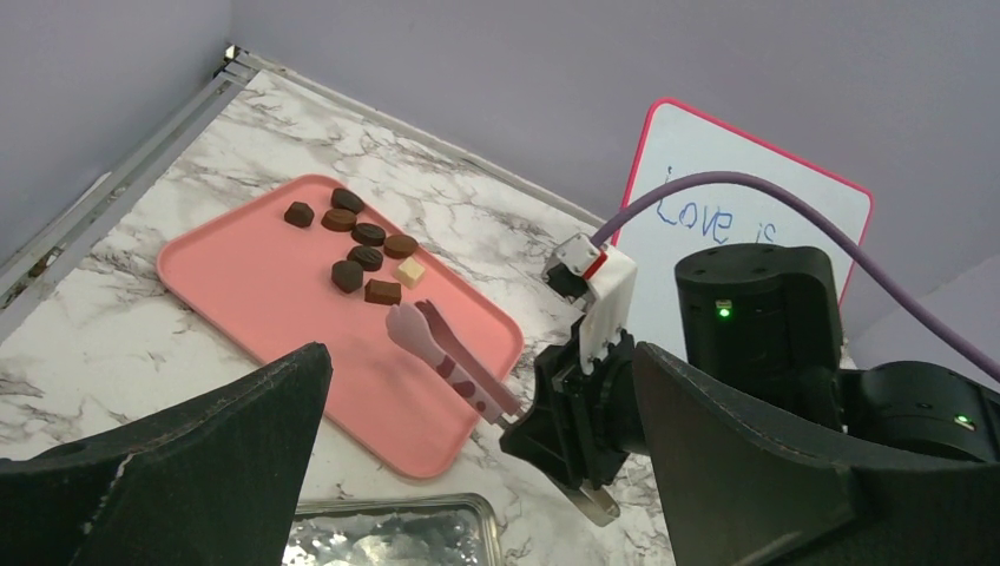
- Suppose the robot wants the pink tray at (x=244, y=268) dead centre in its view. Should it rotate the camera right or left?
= left
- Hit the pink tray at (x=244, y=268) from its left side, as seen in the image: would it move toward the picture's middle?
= yes
